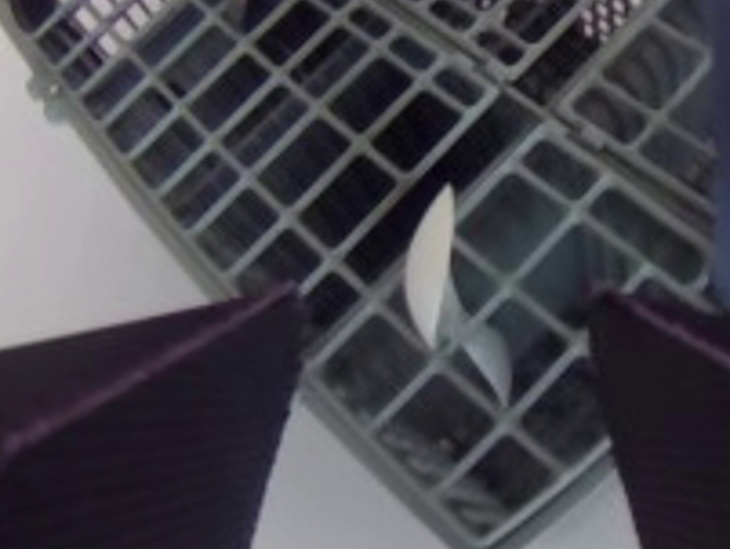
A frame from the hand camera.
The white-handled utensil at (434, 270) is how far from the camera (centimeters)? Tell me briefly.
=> From where the picture was taken, the white-handled utensil at (434, 270) is about 13.0 cm away.
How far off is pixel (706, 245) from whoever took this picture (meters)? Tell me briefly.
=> From the viewpoint of this photo, pixel (706, 245) is 0.140 m away.
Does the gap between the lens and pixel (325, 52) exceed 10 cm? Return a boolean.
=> true
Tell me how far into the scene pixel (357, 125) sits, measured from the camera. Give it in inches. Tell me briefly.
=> Pixel (357, 125) sits 7.0 in from the camera.
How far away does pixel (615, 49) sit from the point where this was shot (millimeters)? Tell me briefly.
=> Looking through the camera, pixel (615, 49) is about 161 mm away.
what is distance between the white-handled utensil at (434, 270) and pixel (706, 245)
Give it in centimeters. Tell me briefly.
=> The white-handled utensil at (434, 270) and pixel (706, 245) are 5.1 cm apart.
